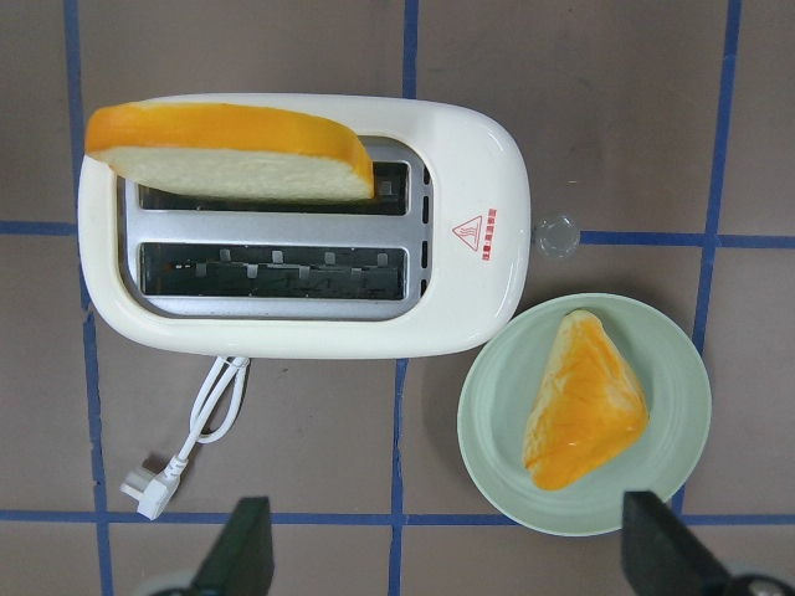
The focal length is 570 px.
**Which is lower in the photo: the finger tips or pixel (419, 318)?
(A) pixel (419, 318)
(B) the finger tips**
(B)

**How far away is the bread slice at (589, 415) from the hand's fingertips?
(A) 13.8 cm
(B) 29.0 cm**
(B)

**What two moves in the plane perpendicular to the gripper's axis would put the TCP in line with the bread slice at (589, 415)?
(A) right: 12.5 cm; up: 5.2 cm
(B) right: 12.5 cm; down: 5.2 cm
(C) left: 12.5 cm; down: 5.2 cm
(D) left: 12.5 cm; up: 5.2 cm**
(B)

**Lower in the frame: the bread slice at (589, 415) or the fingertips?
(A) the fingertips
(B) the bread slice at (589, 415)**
(A)

